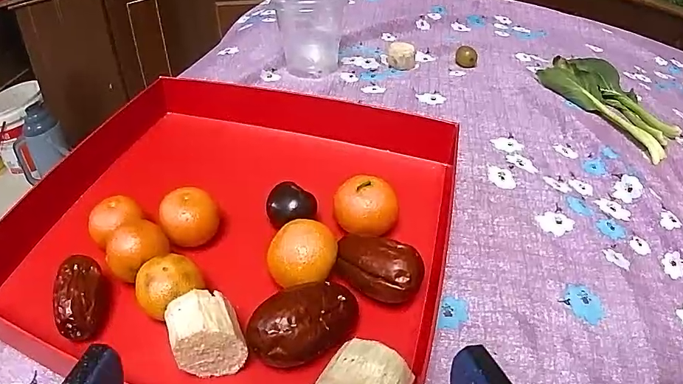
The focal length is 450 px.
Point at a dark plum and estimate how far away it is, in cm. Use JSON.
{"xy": [291, 204], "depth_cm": 24.7}
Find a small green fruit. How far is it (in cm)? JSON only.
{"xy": [467, 55], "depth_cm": 42.9}
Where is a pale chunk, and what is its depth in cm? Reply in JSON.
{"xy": [400, 55], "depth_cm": 42.3}
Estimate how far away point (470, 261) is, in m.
0.241
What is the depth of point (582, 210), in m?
0.260
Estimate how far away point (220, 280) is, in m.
0.234
